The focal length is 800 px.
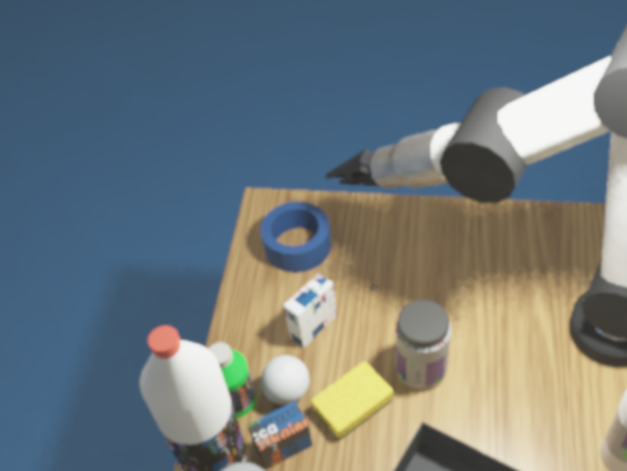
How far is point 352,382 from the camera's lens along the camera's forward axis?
1094 mm

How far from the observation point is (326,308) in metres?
1.16

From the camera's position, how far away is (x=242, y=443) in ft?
3.33

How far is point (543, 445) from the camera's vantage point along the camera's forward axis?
104.2 centimetres

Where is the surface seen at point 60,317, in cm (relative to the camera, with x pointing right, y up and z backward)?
(-68.9, -22.4, -220.6)

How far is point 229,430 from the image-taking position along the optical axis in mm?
951

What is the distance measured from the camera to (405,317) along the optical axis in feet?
3.42

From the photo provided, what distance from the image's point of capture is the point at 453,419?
1.08m

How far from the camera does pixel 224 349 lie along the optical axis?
1032mm

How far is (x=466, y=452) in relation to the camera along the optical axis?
1.00 m

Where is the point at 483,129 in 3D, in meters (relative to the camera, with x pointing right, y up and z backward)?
(0.189, 0.118, -0.889)
